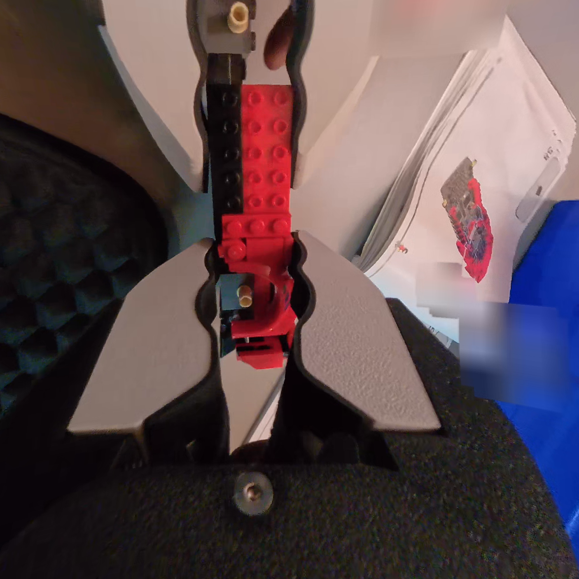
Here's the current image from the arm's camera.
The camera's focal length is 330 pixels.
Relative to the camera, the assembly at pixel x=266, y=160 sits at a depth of one hundred nine millimetres.
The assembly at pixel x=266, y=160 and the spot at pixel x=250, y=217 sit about twenty millimetres from each other.
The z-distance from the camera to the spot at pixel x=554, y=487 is two hundred twenty-four millimetres.
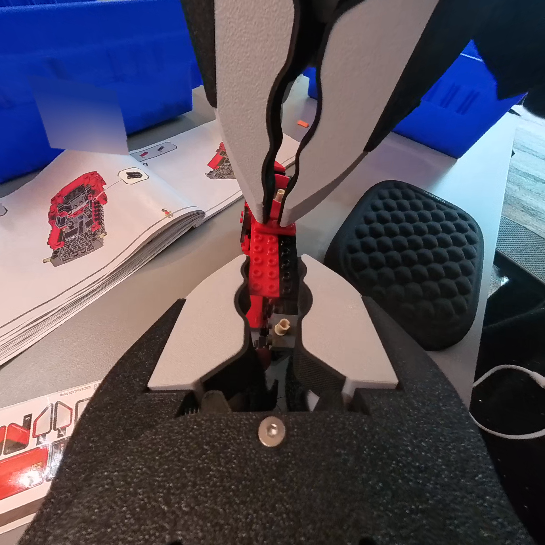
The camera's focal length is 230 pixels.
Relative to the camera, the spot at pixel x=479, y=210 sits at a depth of two hundred eighty-two millimetres.
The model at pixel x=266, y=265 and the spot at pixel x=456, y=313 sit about one hundred fifty-six millimetres from each other.
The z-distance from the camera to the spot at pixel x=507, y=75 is one hundred sixty-two millimetres.
